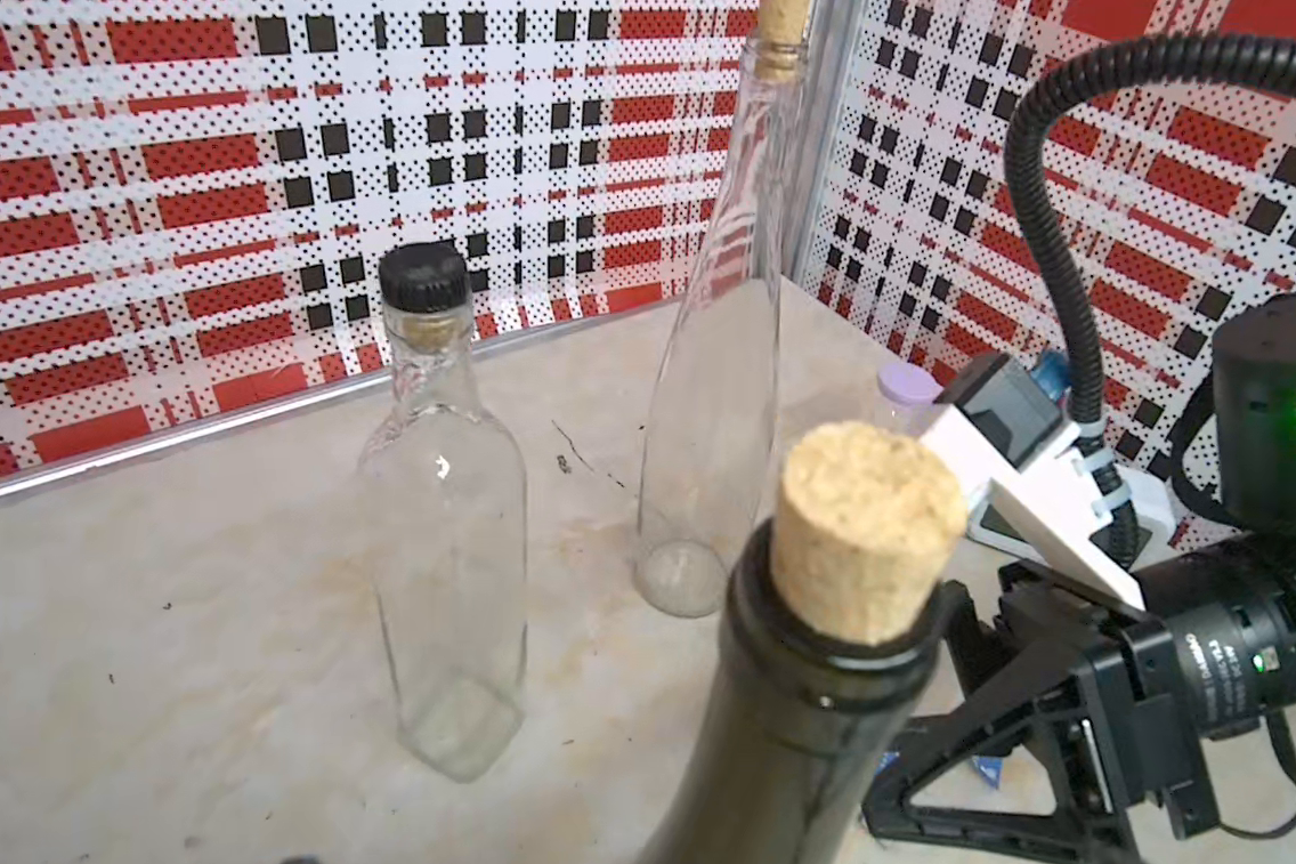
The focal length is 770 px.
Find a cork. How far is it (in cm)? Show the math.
Location: (847, 532)
Opposite edges: (780, 491), (939, 575)
Size in pixels = sqrt((939 - 780)^2 + (575 - 491)^2) = 180 px
Real size: about 2.1 cm
Distance = focal length * real size / size in pixels = 770 * 2.1 / 180 = 9.0 cm
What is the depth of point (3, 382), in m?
0.513
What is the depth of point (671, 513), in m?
0.461
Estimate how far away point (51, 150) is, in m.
0.460
